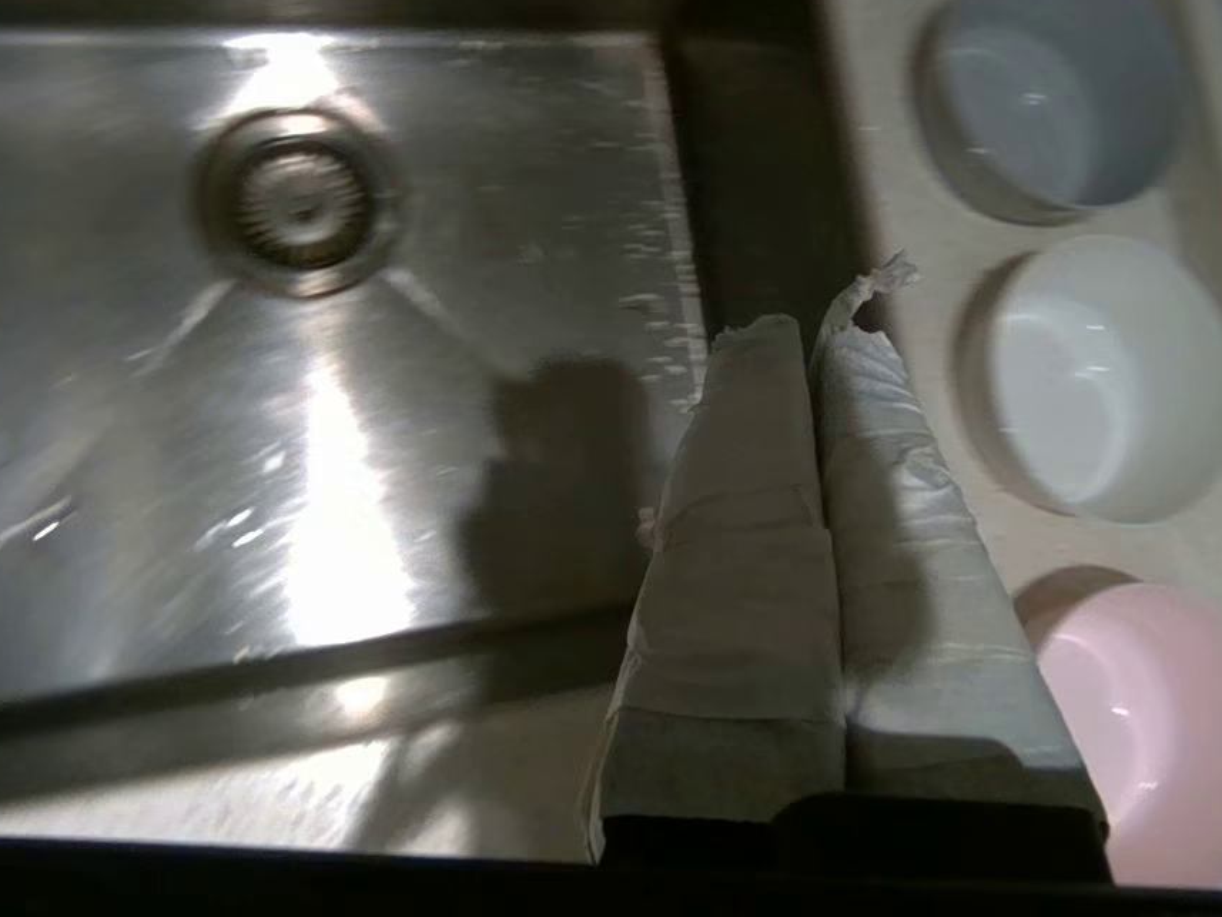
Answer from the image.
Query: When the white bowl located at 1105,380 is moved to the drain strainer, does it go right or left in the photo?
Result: Left
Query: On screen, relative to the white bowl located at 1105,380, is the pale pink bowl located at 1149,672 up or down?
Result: Down
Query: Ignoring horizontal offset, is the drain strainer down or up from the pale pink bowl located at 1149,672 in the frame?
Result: Up
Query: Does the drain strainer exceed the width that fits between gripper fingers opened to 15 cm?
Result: No
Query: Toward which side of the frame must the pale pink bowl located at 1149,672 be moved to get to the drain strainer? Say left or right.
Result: Left
